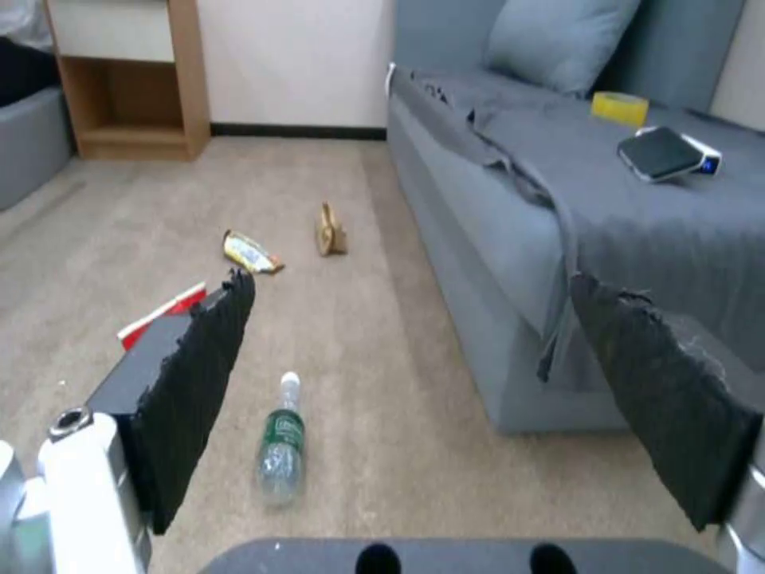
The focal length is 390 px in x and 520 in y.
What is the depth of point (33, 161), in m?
1.22
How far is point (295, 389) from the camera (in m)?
0.65
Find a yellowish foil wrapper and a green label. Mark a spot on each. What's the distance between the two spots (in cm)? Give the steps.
Yellowish foil wrapper: at (251, 253), depth ~ 98.6 cm
Green label: at (281, 438), depth ~ 53.7 cm
Gap in the image plane ~ 29.7 cm
Depth gap = 98.6 - 53.7 = 44.9 cm
Straight-line distance = sqrt(gap in the image plane**2 + depth gap**2) = sqrt(29.7**2 + 44.9**2) = 53.8 cm
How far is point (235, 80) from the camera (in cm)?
173.8
